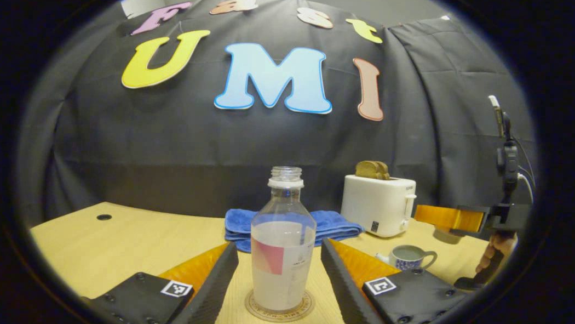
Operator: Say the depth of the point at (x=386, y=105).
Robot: ~55.6 cm
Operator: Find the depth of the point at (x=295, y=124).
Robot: ~49.2 cm
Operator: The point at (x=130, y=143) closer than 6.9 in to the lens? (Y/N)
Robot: N
